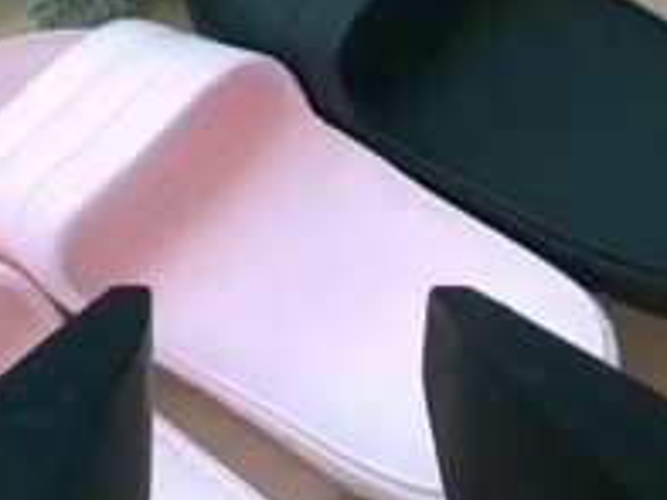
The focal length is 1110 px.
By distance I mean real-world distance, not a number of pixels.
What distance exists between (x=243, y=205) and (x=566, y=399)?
252mm

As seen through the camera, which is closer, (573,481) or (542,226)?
(573,481)

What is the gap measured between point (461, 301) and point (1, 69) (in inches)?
12.29

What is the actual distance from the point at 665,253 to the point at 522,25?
0.091 m

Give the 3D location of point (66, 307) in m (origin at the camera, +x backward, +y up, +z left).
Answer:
(-0.311, -0.016, 0.077)

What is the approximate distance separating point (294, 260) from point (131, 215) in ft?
0.159

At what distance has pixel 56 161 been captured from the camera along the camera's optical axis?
1.049ft

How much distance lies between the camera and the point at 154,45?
13.54 inches

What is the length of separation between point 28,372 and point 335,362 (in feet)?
0.715

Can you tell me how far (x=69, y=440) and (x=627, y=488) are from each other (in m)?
0.036

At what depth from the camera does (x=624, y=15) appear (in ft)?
1.116

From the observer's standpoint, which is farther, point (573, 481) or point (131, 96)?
point (131, 96)

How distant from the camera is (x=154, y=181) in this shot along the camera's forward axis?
0.316m

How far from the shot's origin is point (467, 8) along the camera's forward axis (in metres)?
0.347

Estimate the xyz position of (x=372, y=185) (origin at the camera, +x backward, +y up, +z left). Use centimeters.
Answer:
(-32.6, 1.9, -1.0)

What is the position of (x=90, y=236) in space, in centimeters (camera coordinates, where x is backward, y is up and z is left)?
(-30.6, 0.4, 6.9)

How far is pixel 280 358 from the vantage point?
30.4cm

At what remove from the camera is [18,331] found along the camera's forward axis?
12.20 inches

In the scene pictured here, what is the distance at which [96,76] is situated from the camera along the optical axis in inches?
13.40

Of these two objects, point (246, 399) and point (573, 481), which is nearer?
point (573, 481)

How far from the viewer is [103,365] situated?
8.5 centimetres
